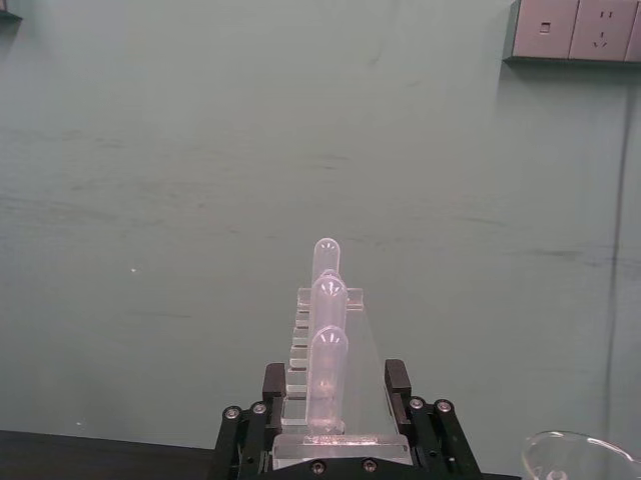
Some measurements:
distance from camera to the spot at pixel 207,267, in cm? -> 73.9 centimeters
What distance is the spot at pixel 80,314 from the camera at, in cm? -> 77.1 centimeters
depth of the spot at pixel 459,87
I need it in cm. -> 64.6 centimeters
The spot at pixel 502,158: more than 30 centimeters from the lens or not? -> yes
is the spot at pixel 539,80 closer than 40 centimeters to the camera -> no
